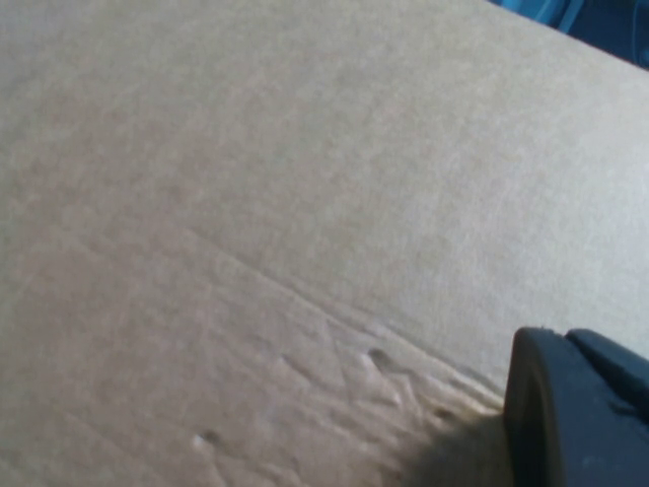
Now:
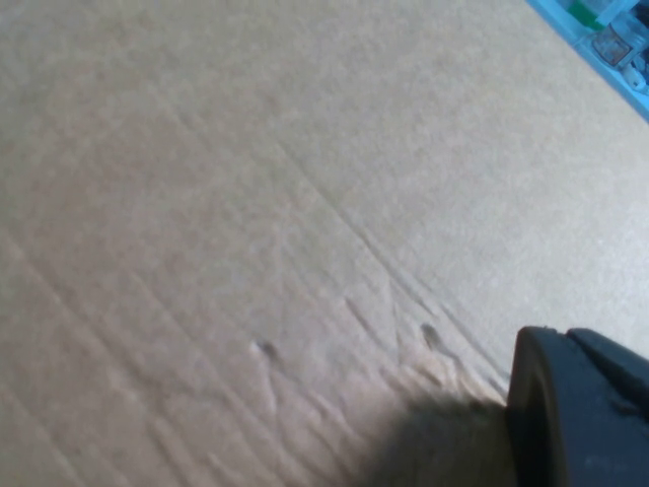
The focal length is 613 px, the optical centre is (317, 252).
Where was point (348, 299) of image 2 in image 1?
[285, 356]
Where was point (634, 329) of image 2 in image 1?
[609, 271]
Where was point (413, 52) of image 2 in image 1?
[309, 80]
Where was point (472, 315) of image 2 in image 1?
[420, 323]
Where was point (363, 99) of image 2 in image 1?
[266, 150]
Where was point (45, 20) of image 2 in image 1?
out of view
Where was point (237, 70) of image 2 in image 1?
[135, 175]
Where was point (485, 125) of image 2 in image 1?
[400, 122]
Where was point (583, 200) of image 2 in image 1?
[525, 156]
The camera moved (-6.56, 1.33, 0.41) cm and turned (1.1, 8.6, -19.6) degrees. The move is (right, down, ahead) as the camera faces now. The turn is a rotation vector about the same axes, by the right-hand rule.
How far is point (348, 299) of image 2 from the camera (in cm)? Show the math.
Match in image 1: (285, 356)
Lens distortion: small
Corrected for the turn = (285, 356) rotated by (-1.1, -8.6, 19.6) degrees = (157, 337)
Shift in x = 157 − 348 = -191 px
Pixels from centre = 157 − 317 = -160 px
Depth = (focal length × move right − pixels from centre × move ahead) / shift = (613 × (-6.56) − (-160) × 0.41) / (-191) = (-4021.28 − (-65.6)) / (-191) = -3955.68 / (-191) = 20.7 cm
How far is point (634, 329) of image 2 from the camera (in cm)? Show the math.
Match in image 1: (609, 271)
Lens distortion: small
Corrected for the turn = (609, 271) rotated by (-1.1, -8.6, 19.6) degrees = (482, 358)
Shift in x = 482 − 634 = -152 px
Pixels from centre = 482 − 317 = 165 px
Depth = (focal length × move right − pixels from centre × move ahead) / shift = (613 × (-6.56) − 165 × 0.41) / (-152) = (-4021.28 − 67.65) / (-152) = -4088.93 / (-152) = 26.9 cm
